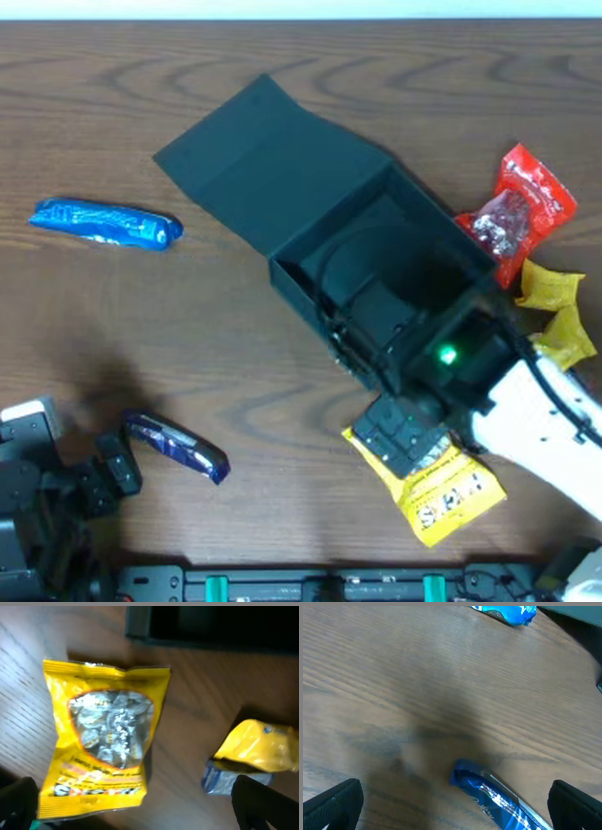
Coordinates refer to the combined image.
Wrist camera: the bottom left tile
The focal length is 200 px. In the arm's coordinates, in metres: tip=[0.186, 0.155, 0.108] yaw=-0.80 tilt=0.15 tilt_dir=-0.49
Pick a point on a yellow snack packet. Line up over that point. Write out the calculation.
Yellow snack packet: at (101, 752)
Spot straight below the gripper: (118, 718)
Offset right in the picture ≈ -0.017 m
Offset up in the picture ≈ -0.033 m
Picture right, in the arm's axes = (cos(yaw), sin(yaw)) = (cos(-0.80), sin(-0.80)) = (0.697, -0.717)
Picture up, in the arm's axes = (-sin(yaw), cos(yaw)) = (0.717, 0.697)
Move = offset right × picture right + offset up × picture up = -0.017 × (0.697, -0.717) + (-0.033) × (0.717, 0.697) = (-0.036, -0.011) m
New position = tip + move = (0.186, 0.155) + (-0.036, -0.011) = (0.150, 0.144) m
Distance to move = √((-0.036)² + (-0.011)²) = 0.038 m
Lined up before the move (within 0.02 m)? 0.038 ≥ 0.02, so no
